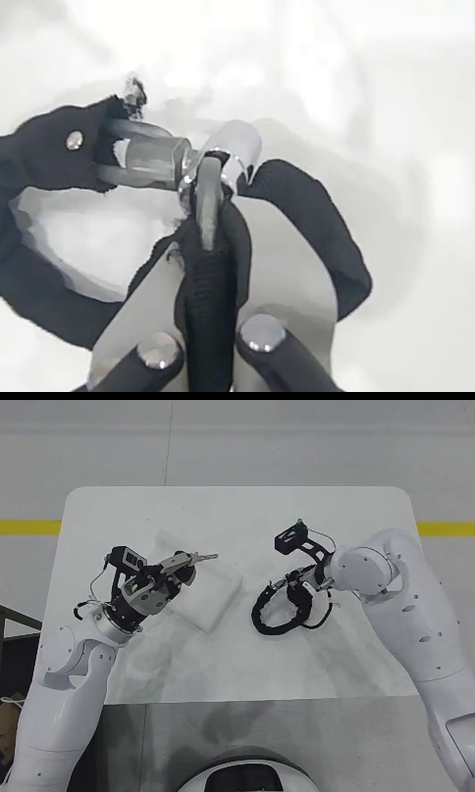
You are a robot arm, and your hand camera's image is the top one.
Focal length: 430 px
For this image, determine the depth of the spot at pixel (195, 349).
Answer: About 9.8 cm
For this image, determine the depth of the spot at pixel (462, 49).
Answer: About 16.1 cm
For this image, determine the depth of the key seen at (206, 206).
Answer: About 10.8 cm
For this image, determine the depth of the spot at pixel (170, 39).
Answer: About 17.3 cm
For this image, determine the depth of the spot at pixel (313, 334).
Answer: About 8.3 cm
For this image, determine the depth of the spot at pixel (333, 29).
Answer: About 16.4 cm
